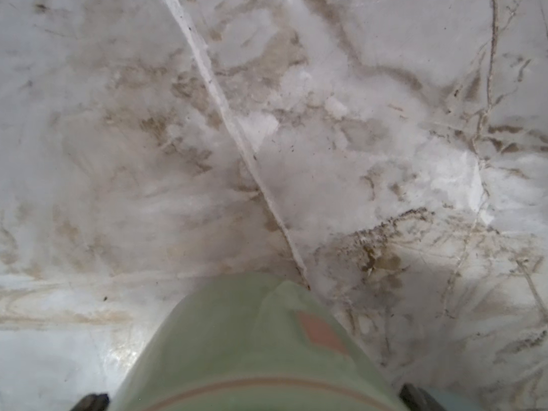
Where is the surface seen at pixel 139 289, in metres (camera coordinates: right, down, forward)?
(-0.063, 0.037, 0.154)

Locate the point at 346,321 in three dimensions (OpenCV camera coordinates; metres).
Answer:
(0.034, 0.053, 0.162)

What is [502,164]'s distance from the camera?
169 millimetres

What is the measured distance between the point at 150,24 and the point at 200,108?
1.67 inches

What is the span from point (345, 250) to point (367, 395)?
9.2 centimetres

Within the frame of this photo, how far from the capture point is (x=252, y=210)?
0.159 meters

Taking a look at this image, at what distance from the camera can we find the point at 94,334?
152 millimetres

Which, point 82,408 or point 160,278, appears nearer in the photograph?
point 82,408

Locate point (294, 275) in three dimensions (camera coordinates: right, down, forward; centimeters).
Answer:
(0.9, 3.2, 16.1)

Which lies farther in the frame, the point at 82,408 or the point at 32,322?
the point at 32,322

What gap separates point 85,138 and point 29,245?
0.174 feet

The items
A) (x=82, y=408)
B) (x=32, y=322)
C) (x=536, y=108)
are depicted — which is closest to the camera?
(x=82, y=408)

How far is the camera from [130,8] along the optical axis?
0.154m

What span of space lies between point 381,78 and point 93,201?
0.146m

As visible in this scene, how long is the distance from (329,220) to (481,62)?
10.2cm

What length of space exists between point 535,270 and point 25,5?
266 mm

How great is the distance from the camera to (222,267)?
15.7 centimetres

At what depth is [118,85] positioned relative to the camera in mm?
154

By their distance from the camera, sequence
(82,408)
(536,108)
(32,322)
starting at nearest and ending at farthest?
(82,408) < (32,322) < (536,108)

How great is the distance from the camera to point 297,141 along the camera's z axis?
16.1 cm

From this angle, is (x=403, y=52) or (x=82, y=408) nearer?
(x=82, y=408)

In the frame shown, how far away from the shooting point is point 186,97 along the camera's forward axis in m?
0.157

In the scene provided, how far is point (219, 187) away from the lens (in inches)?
6.21
